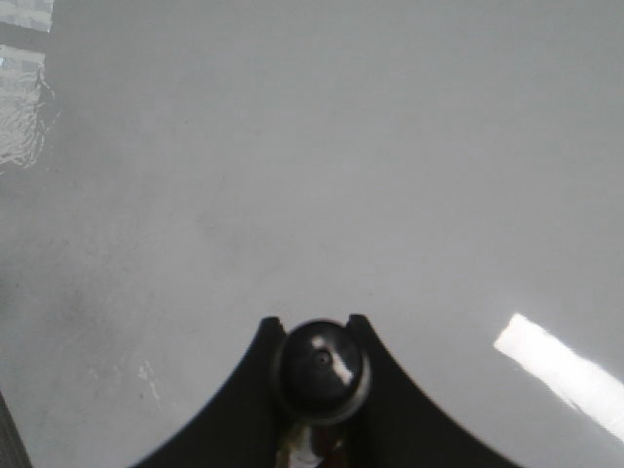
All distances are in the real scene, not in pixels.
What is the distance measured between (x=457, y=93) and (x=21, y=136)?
1.276 feet

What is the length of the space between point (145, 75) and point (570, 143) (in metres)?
0.362

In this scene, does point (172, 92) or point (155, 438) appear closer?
point (155, 438)

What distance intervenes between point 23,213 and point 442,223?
0.328 meters

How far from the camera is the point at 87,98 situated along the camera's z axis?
451 millimetres

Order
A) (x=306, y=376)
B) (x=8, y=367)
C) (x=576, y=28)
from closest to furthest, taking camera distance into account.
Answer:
(x=306, y=376) → (x=8, y=367) → (x=576, y=28)

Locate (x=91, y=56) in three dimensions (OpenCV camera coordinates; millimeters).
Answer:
(-228, -170, 488)

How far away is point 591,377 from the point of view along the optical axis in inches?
9.20

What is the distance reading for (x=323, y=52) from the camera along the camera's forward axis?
0.408m

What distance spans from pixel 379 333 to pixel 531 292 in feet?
0.282

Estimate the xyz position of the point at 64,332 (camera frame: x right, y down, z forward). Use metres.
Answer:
(-0.165, 0.072, 0.317)

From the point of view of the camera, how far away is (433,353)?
0.257 meters

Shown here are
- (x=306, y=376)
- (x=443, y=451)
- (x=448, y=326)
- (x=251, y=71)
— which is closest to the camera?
(x=443, y=451)

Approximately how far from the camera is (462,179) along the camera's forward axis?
311 mm

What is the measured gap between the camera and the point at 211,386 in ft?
0.898

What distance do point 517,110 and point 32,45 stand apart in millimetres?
508

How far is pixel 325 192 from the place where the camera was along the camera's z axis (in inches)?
13.05

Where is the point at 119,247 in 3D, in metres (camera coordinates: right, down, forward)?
(-0.142, 0.017, 0.346)

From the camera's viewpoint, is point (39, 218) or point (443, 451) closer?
point (443, 451)

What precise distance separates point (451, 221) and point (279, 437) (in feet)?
0.755

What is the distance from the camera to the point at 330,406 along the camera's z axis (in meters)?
0.085

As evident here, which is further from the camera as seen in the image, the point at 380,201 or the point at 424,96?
the point at 424,96

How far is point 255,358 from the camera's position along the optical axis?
0.303 ft
